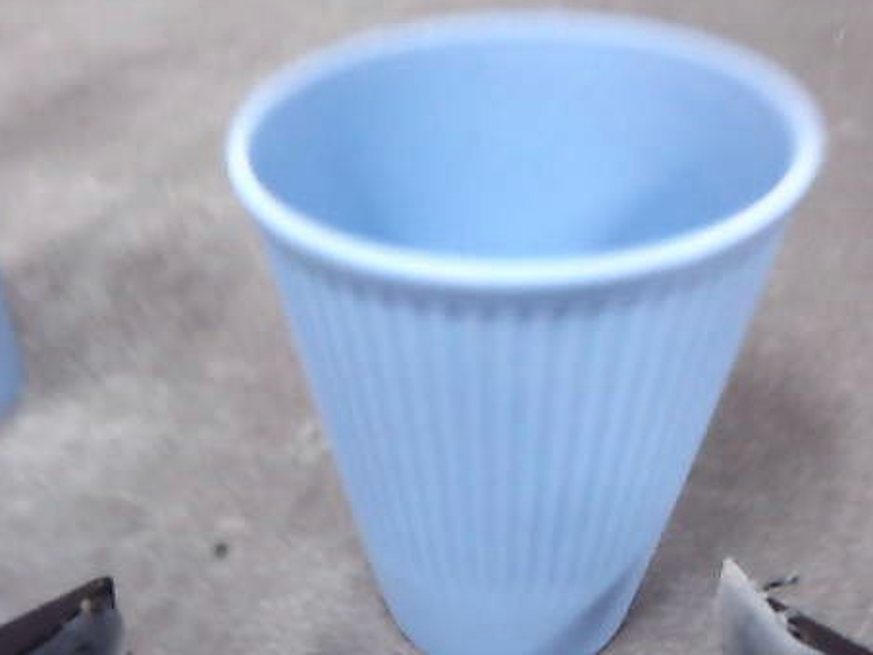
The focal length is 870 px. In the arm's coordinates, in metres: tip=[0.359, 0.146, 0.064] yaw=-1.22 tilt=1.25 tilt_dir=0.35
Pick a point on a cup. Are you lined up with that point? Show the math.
Cup: at (519, 212)
Going straight down, the gripper lands at: (428, 604)
Offset right in the image ≈ 0.019 m
Offset up in the image ≈ 0.074 m
Image right, in the arm's axes = (cos(yaw), sin(yaw)) = (cos(-1.22), sin(-1.22)) = (0.344, -0.939)
Image up, in the arm's axes = (-sin(yaw), cos(yaw)) = (0.939, 0.344)
Move = offset right × image right + offset up × image up = 0.019 × (0.344, -0.939) + 0.074 × (0.939, 0.344) = (0.076, 0.008) m
Target = tip + move = (0.359, 0.146) + (0.076, 0.008) = (0.435, 0.154) m
Length of the move = √(0.076² + 0.008²) = 0.076 m
Lined up (within 0.02 m)? 0.076 ≥ 0.02, so no
